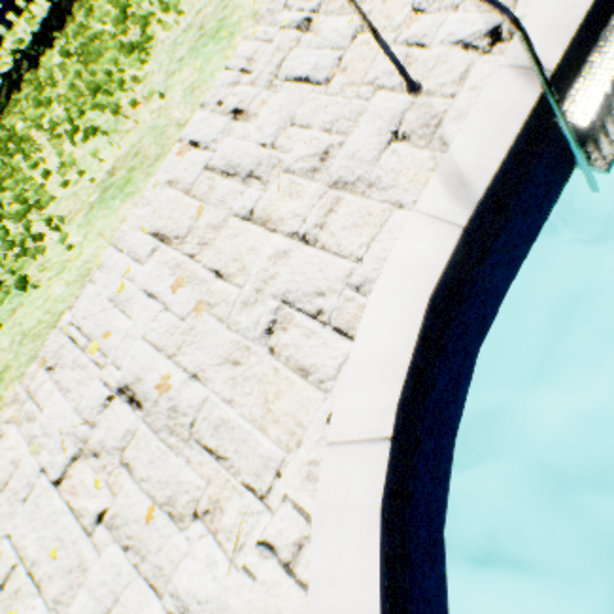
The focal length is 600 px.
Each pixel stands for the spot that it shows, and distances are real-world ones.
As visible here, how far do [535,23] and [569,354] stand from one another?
213cm

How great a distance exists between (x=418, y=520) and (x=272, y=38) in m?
3.36

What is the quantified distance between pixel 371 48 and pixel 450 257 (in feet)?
5.49

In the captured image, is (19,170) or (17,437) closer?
(17,437)

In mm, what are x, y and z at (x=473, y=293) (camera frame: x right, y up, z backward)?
(827, 69, -2889)

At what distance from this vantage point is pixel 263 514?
270 cm

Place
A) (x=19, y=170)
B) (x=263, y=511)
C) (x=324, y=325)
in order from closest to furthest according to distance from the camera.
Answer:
(x=263, y=511)
(x=324, y=325)
(x=19, y=170)

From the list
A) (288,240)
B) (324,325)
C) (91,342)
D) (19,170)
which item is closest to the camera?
(324,325)

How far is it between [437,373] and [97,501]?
197 cm

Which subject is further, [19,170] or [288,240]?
[19,170]

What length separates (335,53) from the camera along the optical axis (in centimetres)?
376

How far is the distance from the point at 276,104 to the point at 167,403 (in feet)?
6.49

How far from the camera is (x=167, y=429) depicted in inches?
131

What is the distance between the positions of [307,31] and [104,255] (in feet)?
6.88

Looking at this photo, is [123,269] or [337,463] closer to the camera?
[337,463]

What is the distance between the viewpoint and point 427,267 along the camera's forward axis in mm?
2614

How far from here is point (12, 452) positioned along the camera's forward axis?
4148 millimetres

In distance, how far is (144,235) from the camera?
426 centimetres

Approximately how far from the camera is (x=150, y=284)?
13.0 ft

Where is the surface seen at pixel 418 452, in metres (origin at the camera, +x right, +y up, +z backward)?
(0.51, -0.65, -2.69)

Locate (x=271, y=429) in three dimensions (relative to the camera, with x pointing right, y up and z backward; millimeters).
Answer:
(-149, -564, -2867)

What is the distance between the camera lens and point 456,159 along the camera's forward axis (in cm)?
275

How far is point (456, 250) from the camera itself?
259 cm
